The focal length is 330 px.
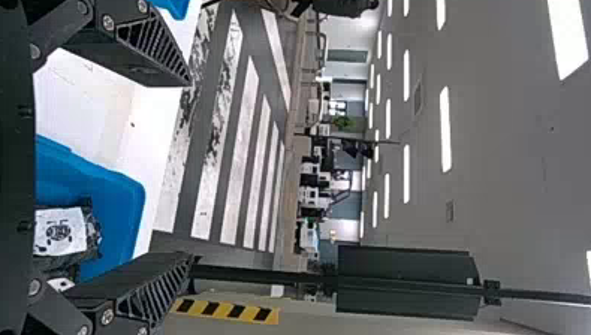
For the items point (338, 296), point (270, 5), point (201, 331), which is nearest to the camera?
point (338, 296)

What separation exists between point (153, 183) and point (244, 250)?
151.83 inches

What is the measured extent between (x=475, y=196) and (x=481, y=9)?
2.24 meters

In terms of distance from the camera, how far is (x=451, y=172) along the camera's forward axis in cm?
439.7

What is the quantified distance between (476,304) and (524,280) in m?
1.43

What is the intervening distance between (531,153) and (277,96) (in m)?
4.20

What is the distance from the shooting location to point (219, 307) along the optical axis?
2353 millimetres

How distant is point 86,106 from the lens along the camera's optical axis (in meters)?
0.49

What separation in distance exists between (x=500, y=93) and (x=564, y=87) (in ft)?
3.11

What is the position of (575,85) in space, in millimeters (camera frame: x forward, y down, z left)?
(2166, -567, -1943)

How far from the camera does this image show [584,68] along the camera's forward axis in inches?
82.67

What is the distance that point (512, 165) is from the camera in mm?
2892

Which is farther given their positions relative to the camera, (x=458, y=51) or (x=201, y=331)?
(x=458, y=51)

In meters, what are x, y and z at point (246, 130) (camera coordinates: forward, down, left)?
(4.070, -0.456, 0.610)

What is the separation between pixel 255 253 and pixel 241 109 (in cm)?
228.5

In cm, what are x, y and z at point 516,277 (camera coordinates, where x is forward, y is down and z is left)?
(268.3, 94.1, -189.2)

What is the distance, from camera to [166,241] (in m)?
2.28

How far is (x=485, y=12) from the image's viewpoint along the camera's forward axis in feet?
11.98

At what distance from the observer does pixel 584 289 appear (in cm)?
196.3

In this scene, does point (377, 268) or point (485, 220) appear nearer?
point (377, 268)

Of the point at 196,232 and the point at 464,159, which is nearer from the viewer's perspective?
the point at 196,232

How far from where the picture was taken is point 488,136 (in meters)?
3.39

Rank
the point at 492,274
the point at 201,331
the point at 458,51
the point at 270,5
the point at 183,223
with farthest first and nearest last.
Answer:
1. the point at 458,51
2. the point at 492,274
3. the point at 183,223
4. the point at 201,331
5. the point at 270,5
